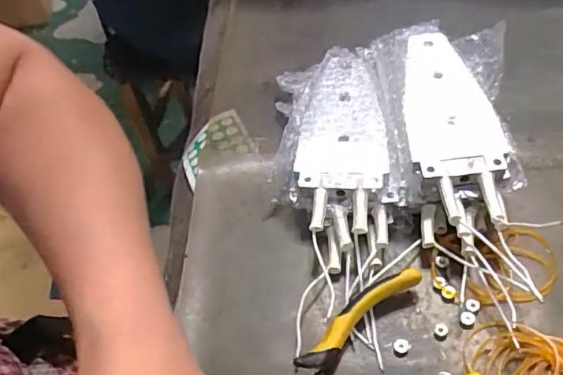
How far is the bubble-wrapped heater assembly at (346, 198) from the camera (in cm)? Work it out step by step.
Opposite edges: (290, 72), (348, 301)
True size ≈ 17.3 cm
Size in pixels = √((348 − 290)² + (301 − 72)²) = 236 px
Focal length ≈ 510 px
Distance from the camera = focal length × true size / size in pixels = 510 × 17.3 / 236 = 37.4 cm
